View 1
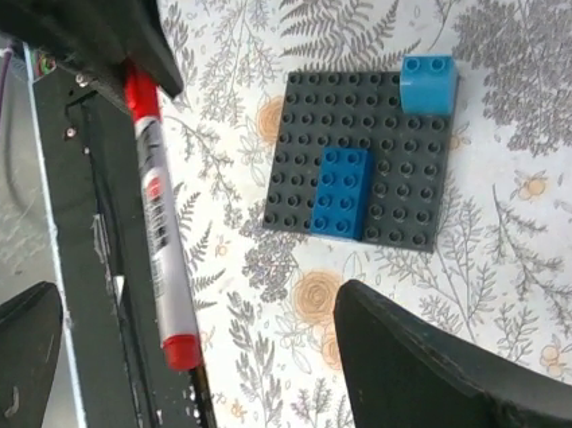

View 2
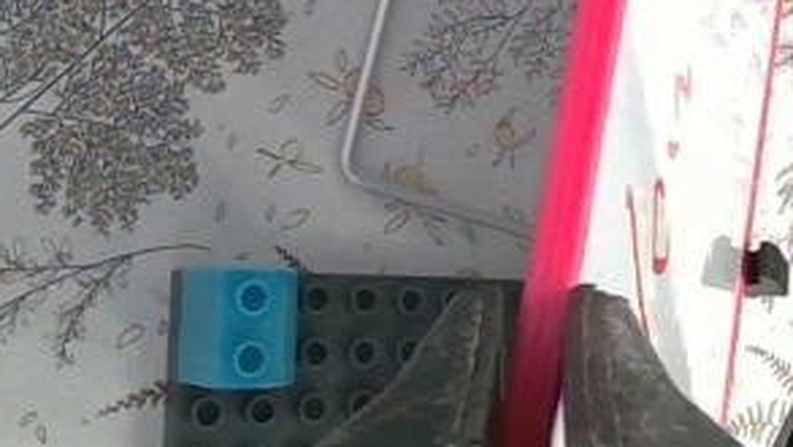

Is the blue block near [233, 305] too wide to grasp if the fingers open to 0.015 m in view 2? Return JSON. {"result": true}
